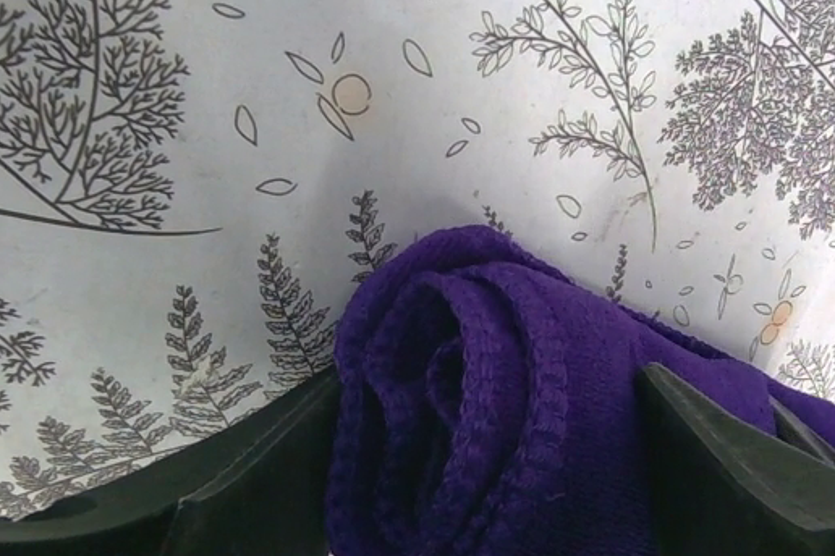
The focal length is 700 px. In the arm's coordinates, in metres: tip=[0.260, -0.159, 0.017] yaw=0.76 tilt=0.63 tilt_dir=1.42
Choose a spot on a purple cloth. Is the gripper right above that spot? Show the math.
Purple cloth: at (489, 530)
Spot straight below the gripper: (492, 379)
Error right in the image ≈ -0.020 m
Error up in the image ≈ -0.001 m
Image right, in the arm's axes = (cos(yaw), sin(yaw)) = (cos(0.76), sin(0.76)) = (0.725, 0.689)
Image up, in the arm's axes = (-sin(yaw), cos(yaw)) = (-0.689, 0.725)
Move = error right × image right + error up × image up = -0.020 × (0.725, 0.689) + (-0.001) × (-0.689, 0.725) = (-0.014, -0.015) m
Goal = tip + move = (0.260, -0.159) + (-0.014, -0.015) = (0.246, -0.174) m
Length of the move = √((-0.014)² + (-0.015)²) = 0.021 m
Lined up (within 0.02 m)? 0.021 ≥ 0.02, so no
